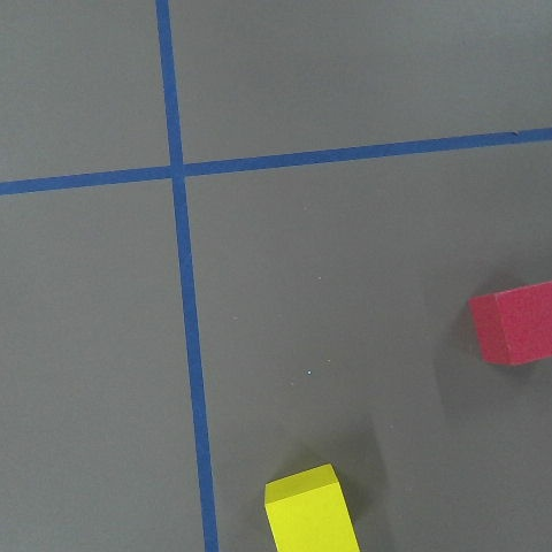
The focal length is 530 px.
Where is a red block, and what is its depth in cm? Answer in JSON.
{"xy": [526, 324], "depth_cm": 35.9}
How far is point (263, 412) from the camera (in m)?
0.400
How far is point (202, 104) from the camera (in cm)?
42.1
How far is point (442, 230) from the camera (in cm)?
41.5
